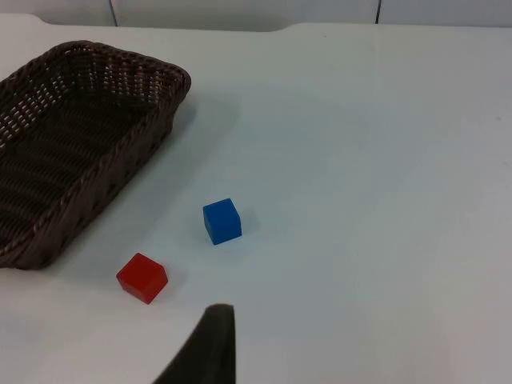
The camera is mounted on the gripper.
### Which side of the small blue cube @ <222, 222>, right or left from the camera's view, is nearer to the small red cube @ <142, 277> for a hand to reach in?
(1) left
(2) right
1

### Would shoving the small red cube @ <142, 277> leftward bring it closer to the middle of the picture?
(1) no
(2) yes
1

